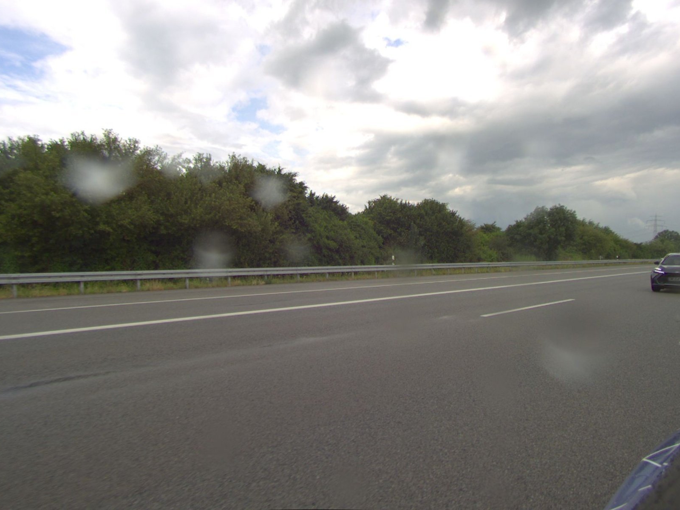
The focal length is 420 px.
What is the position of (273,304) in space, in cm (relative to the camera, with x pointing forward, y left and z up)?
(1148, 185, -130)

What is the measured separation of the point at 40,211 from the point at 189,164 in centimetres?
1273

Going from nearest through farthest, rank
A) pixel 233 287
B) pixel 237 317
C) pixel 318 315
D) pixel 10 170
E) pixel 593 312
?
pixel 237 317 < pixel 318 315 < pixel 593 312 < pixel 233 287 < pixel 10 170

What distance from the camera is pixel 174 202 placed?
24843 millimetres

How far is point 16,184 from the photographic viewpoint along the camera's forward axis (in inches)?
802

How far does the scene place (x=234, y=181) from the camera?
3009 cm

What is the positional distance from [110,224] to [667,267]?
26.0 meters

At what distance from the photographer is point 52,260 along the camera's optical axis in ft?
72.5

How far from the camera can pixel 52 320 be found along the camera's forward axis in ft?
28.1

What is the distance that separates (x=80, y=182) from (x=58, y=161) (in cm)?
193

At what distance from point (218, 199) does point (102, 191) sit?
6.46 metres

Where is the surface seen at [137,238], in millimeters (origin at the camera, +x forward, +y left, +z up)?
(26236, 12915, 988)

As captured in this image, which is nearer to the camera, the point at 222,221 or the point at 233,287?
the point at 233,287

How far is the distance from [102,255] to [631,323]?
24492mm

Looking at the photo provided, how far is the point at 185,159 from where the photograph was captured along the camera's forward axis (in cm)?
2656

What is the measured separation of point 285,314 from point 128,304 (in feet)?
15.1

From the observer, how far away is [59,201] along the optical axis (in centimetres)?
2018

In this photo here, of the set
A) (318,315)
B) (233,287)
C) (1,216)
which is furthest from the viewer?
(1,216)

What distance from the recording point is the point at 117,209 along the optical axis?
22361 mm

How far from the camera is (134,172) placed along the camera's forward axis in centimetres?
2665

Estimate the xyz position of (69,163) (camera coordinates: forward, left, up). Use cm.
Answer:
(2096, 1397, 452)

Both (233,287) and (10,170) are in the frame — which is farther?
(10,170)

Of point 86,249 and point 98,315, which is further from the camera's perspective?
point 86,249
